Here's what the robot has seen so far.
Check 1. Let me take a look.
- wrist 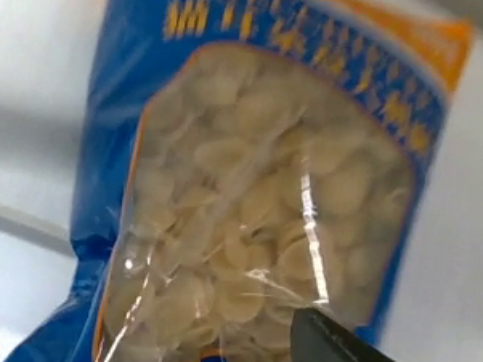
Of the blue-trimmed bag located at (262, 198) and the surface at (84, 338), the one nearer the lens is the surface at (84, 338).
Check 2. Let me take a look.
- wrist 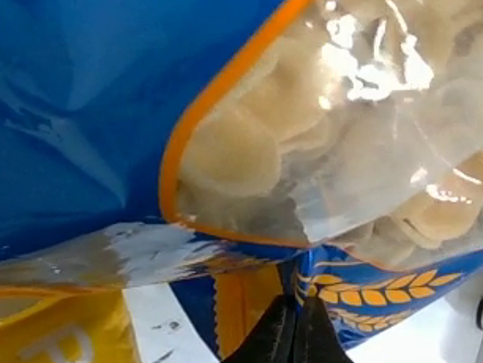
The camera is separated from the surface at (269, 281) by 142mm.
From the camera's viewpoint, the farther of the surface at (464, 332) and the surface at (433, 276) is the surface at (464, 332).
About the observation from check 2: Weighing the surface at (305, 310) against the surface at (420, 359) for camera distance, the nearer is the surface at (305, 310).
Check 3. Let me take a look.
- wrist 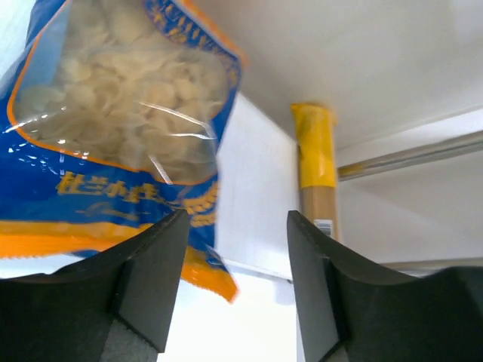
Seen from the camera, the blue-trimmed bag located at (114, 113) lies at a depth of 168mm.
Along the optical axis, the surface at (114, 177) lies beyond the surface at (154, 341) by 61mm.
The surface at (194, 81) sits 215mm from the camera.
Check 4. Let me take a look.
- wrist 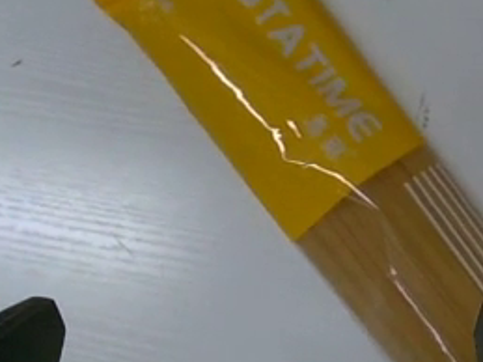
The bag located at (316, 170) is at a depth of 326mm.
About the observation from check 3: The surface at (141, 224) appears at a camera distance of 167mm.
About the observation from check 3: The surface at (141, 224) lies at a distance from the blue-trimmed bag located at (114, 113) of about 65mm.
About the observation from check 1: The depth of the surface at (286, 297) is 241mm.
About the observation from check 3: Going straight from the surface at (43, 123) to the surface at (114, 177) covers 41mm.
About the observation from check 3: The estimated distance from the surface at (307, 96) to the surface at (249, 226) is 225mm.
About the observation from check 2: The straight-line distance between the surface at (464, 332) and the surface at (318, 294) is 295mm.
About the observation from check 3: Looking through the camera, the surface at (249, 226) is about 315mm away.
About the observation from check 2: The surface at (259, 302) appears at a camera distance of 145mm.
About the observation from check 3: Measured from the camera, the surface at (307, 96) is 433mm away.
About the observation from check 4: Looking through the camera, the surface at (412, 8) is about 362mm away.
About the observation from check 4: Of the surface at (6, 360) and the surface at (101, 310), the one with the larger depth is the surface at (101, 310).
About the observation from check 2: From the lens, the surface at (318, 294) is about 141mm away.
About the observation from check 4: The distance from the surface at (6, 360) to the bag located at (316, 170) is 217mm.
